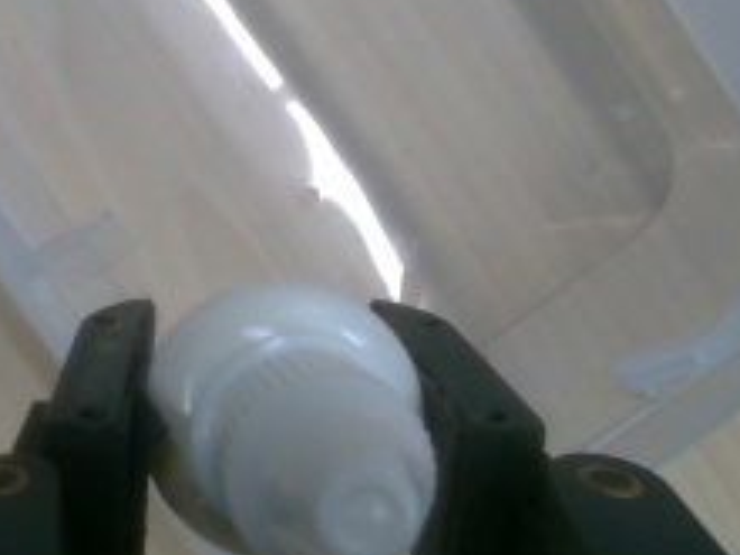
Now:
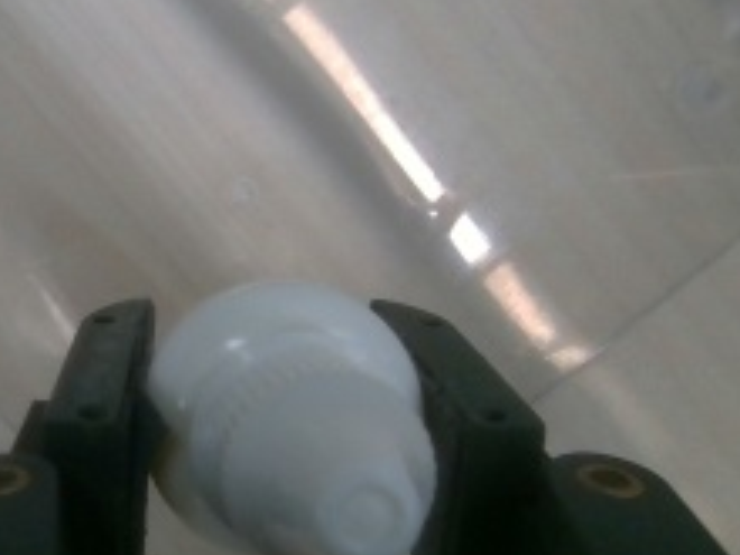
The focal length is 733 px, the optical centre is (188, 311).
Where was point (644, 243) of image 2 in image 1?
[551, 257]
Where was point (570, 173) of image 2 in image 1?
[507, 208]
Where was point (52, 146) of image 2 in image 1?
[195, 158]
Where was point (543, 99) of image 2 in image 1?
[492, 162]
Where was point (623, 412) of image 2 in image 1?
[537, 365]
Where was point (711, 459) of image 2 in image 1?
[592, 403]
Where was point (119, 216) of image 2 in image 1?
[230, 206]
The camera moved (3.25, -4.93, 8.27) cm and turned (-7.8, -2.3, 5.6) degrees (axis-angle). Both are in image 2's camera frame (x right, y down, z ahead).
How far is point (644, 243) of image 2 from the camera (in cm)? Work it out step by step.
Match in image 1: (551, 257)
Lens distortion: small
Corrected for the turn = (551, 257) rotated by (7.8, 2.3, -5.6) degrees = (585, 114)
Parallax in y = 114 - 243 = -129 px
Pixels from centre = 114 - 311 = -197 px
Depth = (focal length · move down - pixels from centre · move ahead) / parallax = (733 · (-4.93) - (-197) · 8.27) / (-129) = (-3613.69 - (-1629.19)) / (-129) = -1984.5 / (-129) = 15.4 cm
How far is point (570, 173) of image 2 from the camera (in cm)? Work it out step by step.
Match in image 1: (507, 208)
Lens distortion: small
Corrected for the turn = (507, 208) rotated by (7.8, 2.3, -5.6) degrees = (536, 67)
Parallax in y = 67 - 173 = -106 px
Pixels from centre = 67 - 311 = -244 px
Depth = (focal length · move down - pixels from centre · move ahead) / parallax = (733 · (-4.93) - (-244) · 8.27) / (-106) = (-3613.69 - (-2017.88)) / (-106) = -1595.81 / (-106) = 15.1 cm
